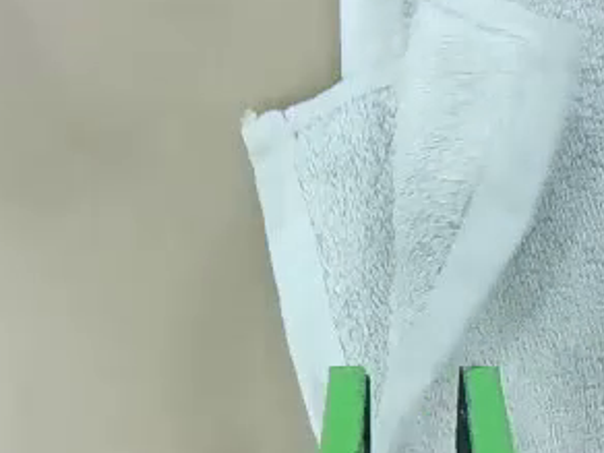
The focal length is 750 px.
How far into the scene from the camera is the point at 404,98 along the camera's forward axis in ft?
0.680

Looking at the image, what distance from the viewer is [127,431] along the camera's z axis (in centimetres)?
27.7

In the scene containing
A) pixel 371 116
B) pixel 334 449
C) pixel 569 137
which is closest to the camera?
pixel 334 449

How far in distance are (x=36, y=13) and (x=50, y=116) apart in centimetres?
4.0

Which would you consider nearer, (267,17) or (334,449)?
(334,449)

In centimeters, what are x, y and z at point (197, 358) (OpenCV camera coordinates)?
(-3.7, 4.6, 25.9)

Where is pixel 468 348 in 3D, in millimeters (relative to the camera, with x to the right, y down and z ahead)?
(44, 33, 197)

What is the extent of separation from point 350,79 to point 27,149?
13.3 centimetres

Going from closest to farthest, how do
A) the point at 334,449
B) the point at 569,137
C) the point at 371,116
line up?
the point at 334,449 < the point at 569,137 < the point at 371,116

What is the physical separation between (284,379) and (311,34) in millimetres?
112

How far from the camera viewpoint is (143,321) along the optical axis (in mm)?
265

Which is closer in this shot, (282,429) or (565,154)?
(565,154)

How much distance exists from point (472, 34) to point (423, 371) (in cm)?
9.1

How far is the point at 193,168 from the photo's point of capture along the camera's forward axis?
0.813 feet

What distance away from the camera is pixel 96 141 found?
261mm

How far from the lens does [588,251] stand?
195 millimetres

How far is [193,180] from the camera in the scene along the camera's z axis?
248 mm

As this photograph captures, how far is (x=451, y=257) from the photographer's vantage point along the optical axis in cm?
20.1

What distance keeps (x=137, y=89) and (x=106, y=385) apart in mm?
111

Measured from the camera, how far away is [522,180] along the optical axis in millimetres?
194

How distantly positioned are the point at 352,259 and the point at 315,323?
0.080 feet

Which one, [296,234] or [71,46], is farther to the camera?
[71,46]

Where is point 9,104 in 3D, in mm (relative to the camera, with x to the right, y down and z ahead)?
(-115, -46, 275)
